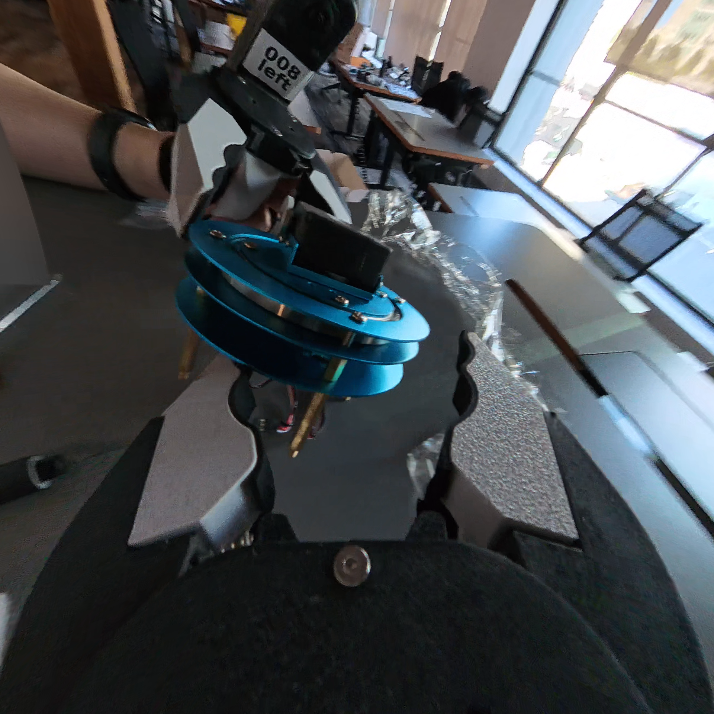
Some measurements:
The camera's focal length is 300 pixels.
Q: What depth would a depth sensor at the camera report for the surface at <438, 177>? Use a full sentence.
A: In camera coordinates, the surface at <438, 177> has a depth of 236.0 centimeters.
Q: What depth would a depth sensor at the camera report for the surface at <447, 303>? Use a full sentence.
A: In camera coordinates, the surface at <447, 303> has a depth of 30.7 centimeters.
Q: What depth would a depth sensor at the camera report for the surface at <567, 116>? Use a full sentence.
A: In camera coordinates, the surface at <567, 116> has a depth of 331.2 centimeters.
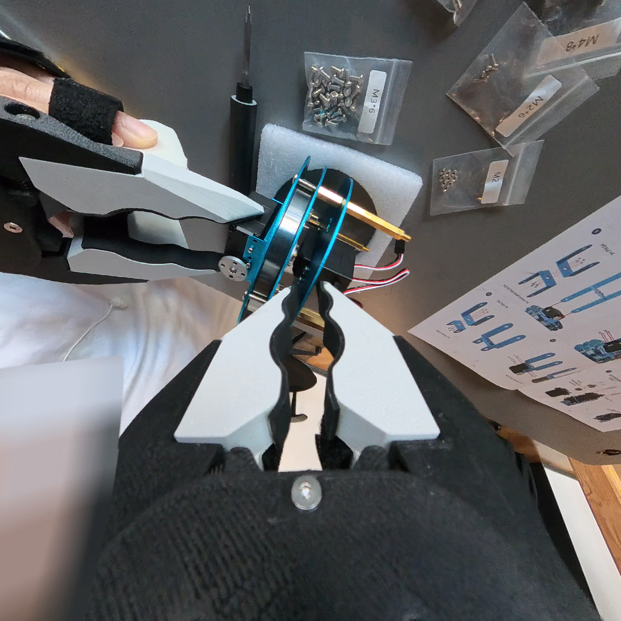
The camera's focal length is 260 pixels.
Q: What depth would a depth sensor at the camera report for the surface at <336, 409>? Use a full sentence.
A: In camera coordinates, the surface at <336, 409> has a depth of 7.1 centimeters.
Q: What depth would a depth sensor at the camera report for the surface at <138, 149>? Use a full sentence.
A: In camera coordinates, the surface at <138, 149> has a depth of 13.3 centimeters.
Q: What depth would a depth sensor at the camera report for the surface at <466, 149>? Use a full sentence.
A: In camera coordinates, the surface at <466, 149> has a depth of 17.3 centimeters.
